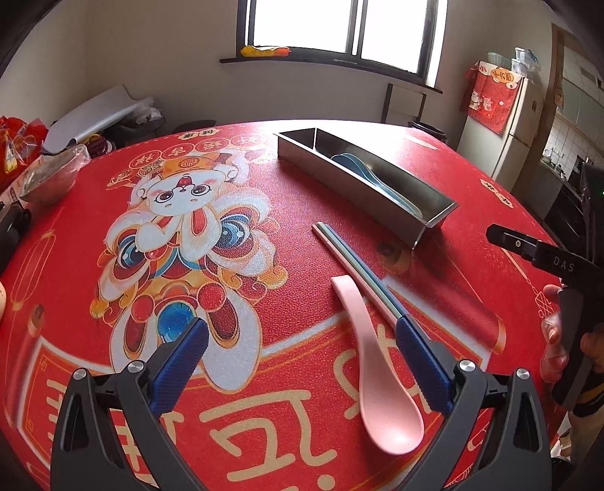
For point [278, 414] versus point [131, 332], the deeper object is point [131, 332].
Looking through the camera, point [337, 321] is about 17.2 cm away.
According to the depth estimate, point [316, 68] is 100.2 cm from the camera.
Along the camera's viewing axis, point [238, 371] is 13.9 cm out.
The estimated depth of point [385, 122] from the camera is 135.8 cm.
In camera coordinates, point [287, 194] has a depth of 28.8 cm.
